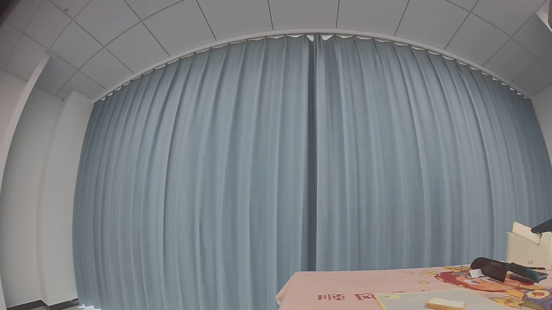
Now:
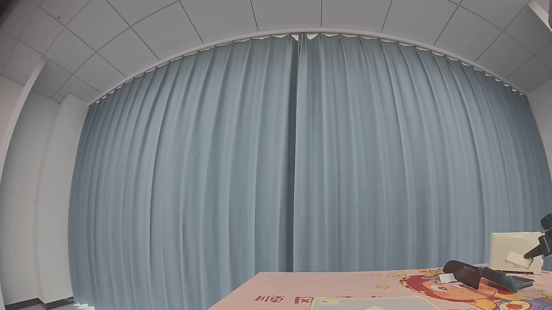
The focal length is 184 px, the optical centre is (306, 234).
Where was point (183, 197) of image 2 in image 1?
[199, 196]
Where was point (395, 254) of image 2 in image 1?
[413, 253]
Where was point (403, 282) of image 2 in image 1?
[438, 278]
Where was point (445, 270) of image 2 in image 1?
[472, 266]
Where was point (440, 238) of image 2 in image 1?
[454, 237]
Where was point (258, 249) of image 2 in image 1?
[280, 249]
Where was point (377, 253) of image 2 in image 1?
[396, 252]
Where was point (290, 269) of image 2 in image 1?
[317, 268]
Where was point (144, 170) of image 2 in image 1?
[156, 169]
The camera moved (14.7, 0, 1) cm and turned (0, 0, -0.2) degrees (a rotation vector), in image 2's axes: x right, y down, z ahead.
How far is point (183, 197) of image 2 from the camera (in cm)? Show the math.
In image 1: (199, 196)
Lens distortion: too large to triangulate
Depth by eye ≈ 125.7 cm
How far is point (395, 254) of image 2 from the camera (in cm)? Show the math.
In image 1: (413, 253)
Lens distortion: too large to triangulate
Depth by eye ≈ 119.7 cm
